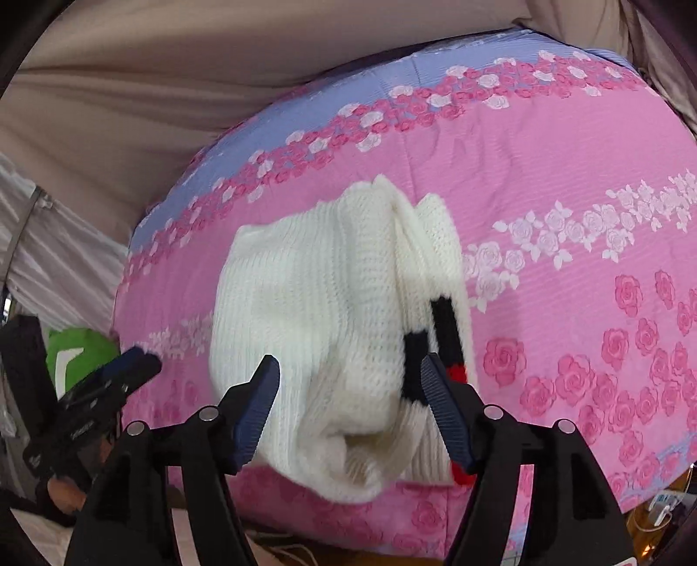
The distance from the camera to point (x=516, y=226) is 206 mm.
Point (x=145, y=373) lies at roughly 150 mm from the camera.
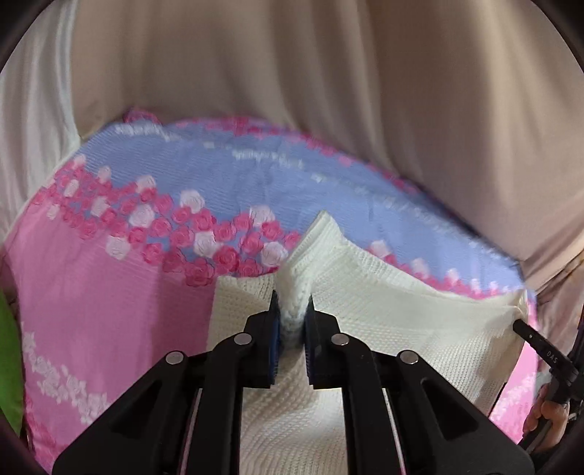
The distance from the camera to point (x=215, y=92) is 366 mm.
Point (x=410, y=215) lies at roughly 418 mm from the camera.
